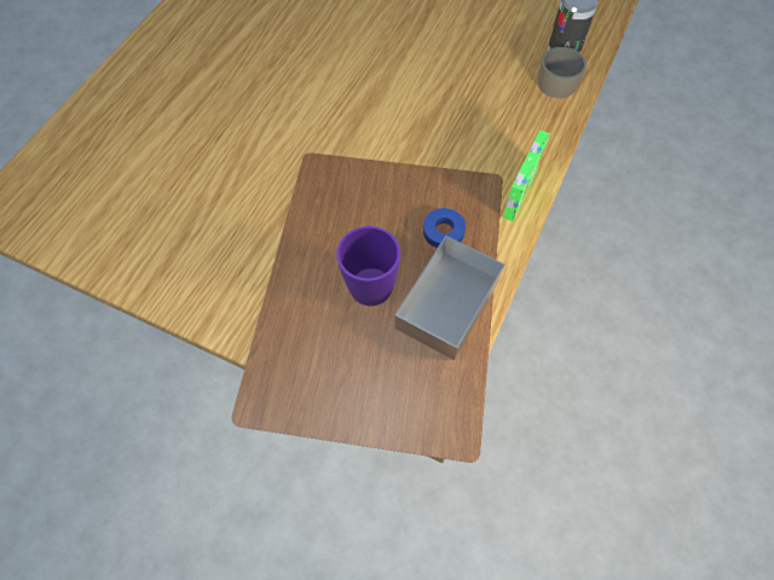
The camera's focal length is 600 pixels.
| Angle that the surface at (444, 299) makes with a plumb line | 90° |
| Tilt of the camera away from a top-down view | 27° |
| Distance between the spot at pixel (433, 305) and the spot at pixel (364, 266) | 12.8 centimetres |
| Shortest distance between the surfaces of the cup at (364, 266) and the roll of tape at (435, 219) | 8.6 centimetres |
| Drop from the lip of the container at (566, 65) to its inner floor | 4.8 centimetres |
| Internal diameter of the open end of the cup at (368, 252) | 8.4 centimetres |
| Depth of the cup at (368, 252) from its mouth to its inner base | 10.4 centimetres |
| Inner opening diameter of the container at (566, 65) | 7.4 centimetres |
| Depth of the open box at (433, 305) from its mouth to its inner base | 4.8 centimetres |
